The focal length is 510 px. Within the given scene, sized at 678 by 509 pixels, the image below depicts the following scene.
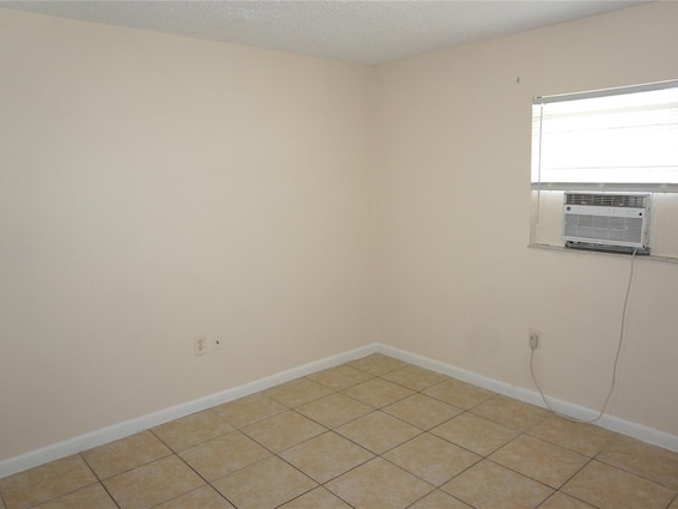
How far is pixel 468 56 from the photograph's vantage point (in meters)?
3.29

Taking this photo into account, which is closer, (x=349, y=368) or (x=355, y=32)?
(x=355, y=32)

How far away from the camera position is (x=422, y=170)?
3683 millimetres

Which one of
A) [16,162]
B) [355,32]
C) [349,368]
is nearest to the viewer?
[16,162]

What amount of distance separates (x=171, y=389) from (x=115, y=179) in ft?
4.25

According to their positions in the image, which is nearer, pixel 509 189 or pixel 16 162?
pixel 16 162

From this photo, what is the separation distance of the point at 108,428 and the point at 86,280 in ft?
2.77

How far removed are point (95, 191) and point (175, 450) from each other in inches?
57.6

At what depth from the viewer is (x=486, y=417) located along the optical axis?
306 centimetres

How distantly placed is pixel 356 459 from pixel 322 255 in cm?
157

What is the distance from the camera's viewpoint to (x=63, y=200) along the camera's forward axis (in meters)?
2.64

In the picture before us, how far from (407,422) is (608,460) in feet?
3.50

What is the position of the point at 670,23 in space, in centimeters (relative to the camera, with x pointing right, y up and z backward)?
(160, 111, -244)

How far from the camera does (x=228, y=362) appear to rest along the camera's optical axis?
3.35 meters

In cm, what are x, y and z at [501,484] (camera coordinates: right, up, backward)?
(77, -109, -240)

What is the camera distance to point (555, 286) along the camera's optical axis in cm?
303

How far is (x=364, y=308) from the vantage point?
413 cm

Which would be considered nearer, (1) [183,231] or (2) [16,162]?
(2) [16,162]

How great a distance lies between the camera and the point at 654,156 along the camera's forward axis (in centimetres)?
256

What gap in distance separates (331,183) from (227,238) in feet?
3.09

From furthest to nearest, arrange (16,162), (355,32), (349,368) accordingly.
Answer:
(349,368), (355,32), (16,162)

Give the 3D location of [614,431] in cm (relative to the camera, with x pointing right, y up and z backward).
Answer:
(154, -99, -283)

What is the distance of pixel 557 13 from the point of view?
2637mm
